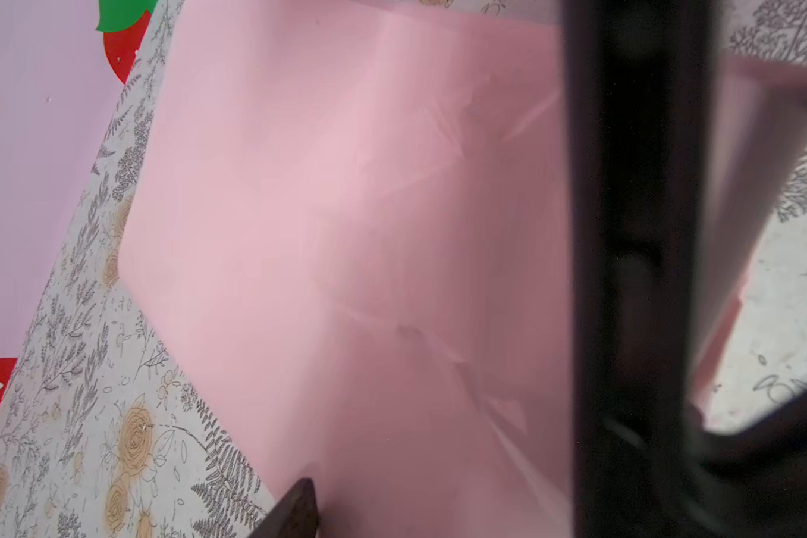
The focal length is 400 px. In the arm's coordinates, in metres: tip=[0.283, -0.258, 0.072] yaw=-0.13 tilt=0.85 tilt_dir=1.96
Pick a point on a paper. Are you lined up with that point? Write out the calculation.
Paper: pixel (345, 259)
Going straight down, the gripper lands at: (450, 503)
Gap right in the image ≈ -0.018 m
Gap up in the image ≈ 0.052 m
Image right, in the arm's axes = (cos(yaw), sin(yaw)) = (cos(-0.13), sin(-0.13)) = (0.992, -0.130)
Image up, in the arm's axes = (-sin(yaw), cos(yaw)) = (0.130, 0.992)
Move = gap right · image right + gap up · image up = -0.018 · (0.992, -0.130) + 0.052 · (0.130, 0.992) = (-0.011, 0.054) m
New position = tip + move = (0.283, -0.258) + (-0.011, 0.054) = (0.272, -0.204) m
Distance to move = √((-0.011)² + 0.054²) = 0.055 m
Lined up (within 0.02 m)? 0.055 ≥ 0.02, so no
